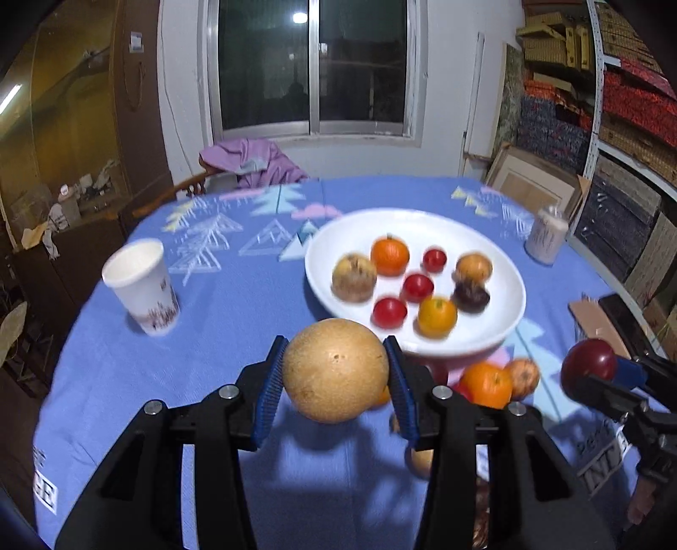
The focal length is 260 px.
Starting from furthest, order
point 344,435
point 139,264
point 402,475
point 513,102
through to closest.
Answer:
point 513,102
point 139,264
point 344,435
point 402,475

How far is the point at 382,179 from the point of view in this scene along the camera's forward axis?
569 mm

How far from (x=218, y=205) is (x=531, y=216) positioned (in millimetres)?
691

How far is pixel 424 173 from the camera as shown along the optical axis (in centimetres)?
139.1

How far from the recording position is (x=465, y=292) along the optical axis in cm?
24.5

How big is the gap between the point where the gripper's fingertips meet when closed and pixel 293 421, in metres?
0.092

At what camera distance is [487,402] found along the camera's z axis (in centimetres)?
15.2

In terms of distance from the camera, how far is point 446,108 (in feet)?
3.750

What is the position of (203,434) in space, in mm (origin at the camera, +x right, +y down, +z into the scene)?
(-36, 43, 56)

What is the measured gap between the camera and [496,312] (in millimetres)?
248

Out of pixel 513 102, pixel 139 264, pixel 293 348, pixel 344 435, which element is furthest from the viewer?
pixel 513 102

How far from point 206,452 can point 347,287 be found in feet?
0.677

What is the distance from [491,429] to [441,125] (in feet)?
5.174

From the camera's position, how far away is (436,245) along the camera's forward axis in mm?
354

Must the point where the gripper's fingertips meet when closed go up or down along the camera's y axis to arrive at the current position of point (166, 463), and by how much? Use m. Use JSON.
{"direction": "down", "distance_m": 0.018}

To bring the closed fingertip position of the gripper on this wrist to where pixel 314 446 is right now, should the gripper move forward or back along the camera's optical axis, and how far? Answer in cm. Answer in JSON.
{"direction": "forward", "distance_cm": 3.0}

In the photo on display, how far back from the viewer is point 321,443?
163mm

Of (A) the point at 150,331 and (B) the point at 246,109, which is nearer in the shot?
(A) the point at 150,331

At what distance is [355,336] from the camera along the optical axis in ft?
0.328

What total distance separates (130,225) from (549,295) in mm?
1215

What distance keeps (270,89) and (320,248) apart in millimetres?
1316

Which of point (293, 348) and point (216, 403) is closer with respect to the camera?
point (216, 403)

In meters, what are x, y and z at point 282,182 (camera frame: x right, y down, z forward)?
(-0.196, -0.365, 0.924)

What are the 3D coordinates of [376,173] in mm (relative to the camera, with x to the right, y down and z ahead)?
(236, -592, 1367)

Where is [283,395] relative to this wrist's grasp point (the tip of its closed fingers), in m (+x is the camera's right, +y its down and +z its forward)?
(-0.041, 0.059, 0.062)

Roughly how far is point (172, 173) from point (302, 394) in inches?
58.88

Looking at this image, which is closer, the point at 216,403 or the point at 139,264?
the point at 216,403
